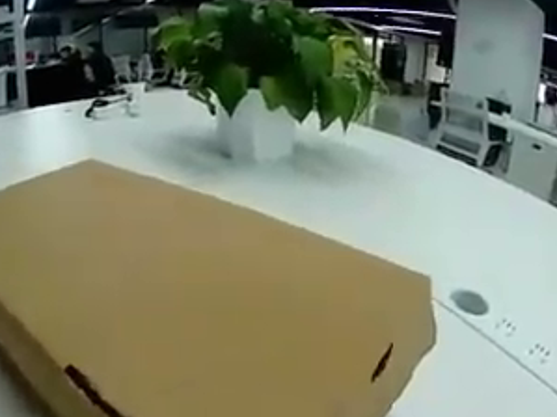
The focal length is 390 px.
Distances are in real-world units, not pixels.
> From pixel (75,280), how far is pixel (107,391)?
67 millimetres
> For pixel (107,391) and pixel (315,185), whose distance to the camera is larger?
pixel (315,185)
> Which is further into the scene, pixel (237,291) or pixel (239,43)?
pixel (239,43)
